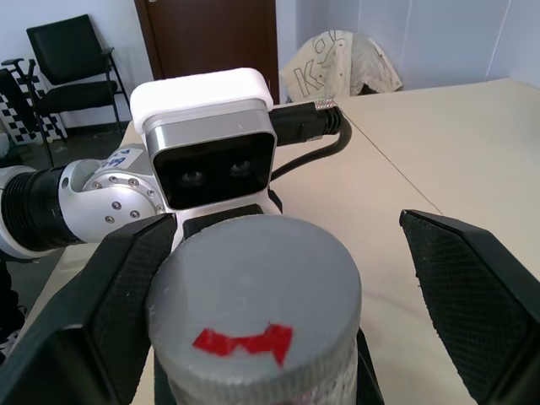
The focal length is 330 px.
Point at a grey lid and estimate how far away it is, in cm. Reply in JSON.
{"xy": [256, 272], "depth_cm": 7.4}
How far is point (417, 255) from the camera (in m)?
0.092
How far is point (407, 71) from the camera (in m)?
1.030
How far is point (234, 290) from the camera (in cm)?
7.0
